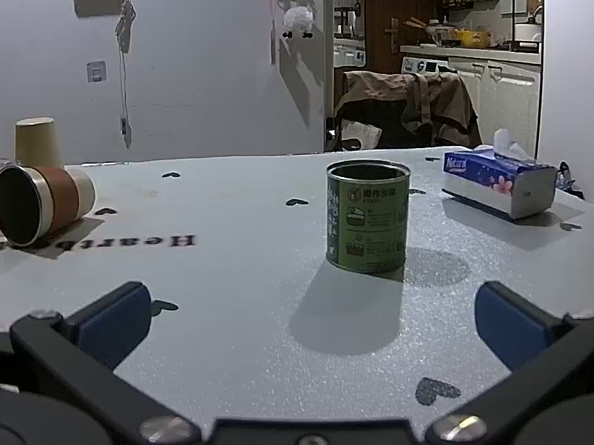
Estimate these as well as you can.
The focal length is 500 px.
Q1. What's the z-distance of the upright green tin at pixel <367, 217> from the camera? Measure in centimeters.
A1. Looks like 42.2 centimeters.

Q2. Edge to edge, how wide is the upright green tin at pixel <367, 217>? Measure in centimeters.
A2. It's about 7.2 centimeters across.

